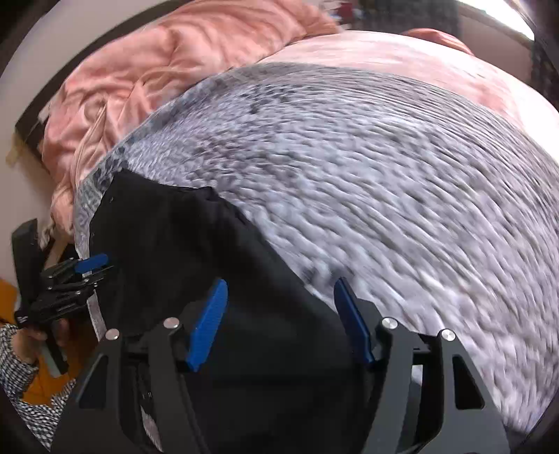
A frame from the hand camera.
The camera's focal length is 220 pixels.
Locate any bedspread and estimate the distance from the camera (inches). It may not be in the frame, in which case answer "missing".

[384, 174], 8.1 in

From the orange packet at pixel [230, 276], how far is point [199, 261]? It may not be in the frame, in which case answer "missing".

missing

